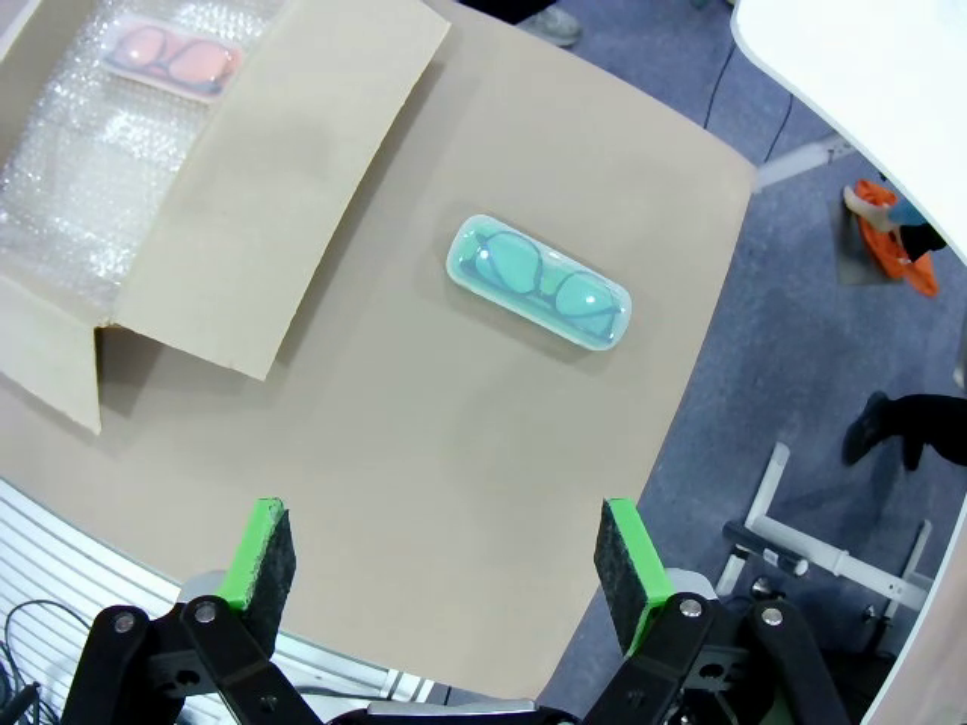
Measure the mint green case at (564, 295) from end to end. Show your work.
Real size ≈ 15.9 cm
Endpoints: (454, 240), (625, 326)
Size in the image = sqrt((625 - 454)^2 + (326 - 240)^2) = 191 px
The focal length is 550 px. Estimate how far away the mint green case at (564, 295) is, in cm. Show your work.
Distance from the camera = focal length * real size / size in the image = 550 * 15.9 / 191 = 45.8 cm
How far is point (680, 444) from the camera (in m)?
1.511
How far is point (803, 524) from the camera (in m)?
1.604
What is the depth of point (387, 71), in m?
0.386
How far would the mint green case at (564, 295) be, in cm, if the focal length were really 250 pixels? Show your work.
Distance from the camera = focal length * real size / size in the image = 250 * 15.9 / 191 = 20.8 cm
